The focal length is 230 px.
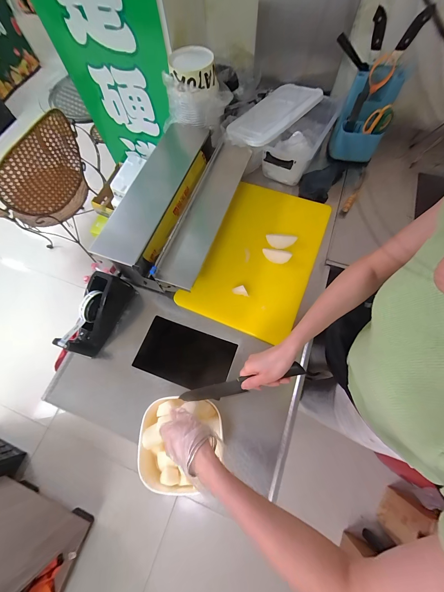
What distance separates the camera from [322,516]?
109.1 centimetres

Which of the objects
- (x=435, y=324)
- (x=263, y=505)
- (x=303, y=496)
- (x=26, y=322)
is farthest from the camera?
(x=26, y=322)

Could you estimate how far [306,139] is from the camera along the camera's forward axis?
751 millimetres

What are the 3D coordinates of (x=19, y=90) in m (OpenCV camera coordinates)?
(-1.410, -1.430, 1.625)

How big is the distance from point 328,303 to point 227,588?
61.08 inches

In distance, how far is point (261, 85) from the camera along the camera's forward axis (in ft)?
2.429

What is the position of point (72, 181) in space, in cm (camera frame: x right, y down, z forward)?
(-76.0, -58.1, 118.9)

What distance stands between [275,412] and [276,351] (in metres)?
0.244

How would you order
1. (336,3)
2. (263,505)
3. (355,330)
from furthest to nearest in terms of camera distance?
(336,3), (355,330), (263,505)

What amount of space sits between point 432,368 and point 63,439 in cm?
159.6

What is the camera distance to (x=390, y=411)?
27.4 cm

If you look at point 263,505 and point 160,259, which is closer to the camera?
point 263,505

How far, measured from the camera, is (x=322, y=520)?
42.54 inches

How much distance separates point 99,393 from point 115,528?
1029 mm

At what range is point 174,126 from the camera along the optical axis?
681mm

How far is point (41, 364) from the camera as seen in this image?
1427 mm

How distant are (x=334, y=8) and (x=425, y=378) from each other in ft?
3.308

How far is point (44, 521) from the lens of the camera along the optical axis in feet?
2.943

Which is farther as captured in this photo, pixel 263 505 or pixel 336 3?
pixel 336 3

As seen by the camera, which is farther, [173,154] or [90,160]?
[90,160]

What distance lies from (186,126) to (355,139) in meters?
0.500

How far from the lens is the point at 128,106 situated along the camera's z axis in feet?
2.536

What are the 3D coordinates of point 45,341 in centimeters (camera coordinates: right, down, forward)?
(-111.1, 28.6, 147.0)
